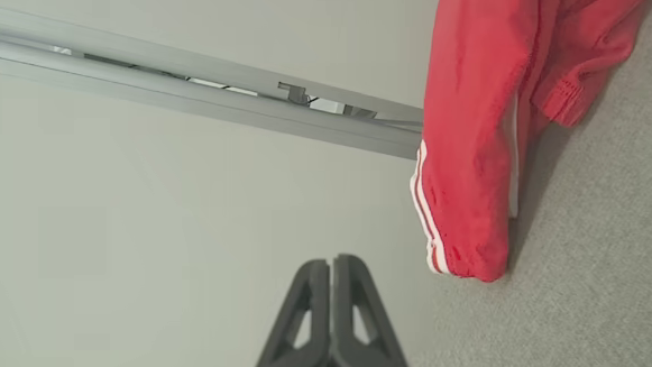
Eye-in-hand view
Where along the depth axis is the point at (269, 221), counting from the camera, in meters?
That's 0.752 m.
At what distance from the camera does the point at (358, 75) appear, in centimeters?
The camera is 69.9 cm from the point at (358, 75).
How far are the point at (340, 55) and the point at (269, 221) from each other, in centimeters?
23.7 cm or so.
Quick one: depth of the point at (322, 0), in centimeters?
Roughly 66.8 cm.
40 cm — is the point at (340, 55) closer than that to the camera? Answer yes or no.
No
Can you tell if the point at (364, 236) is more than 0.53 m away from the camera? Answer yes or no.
Yes
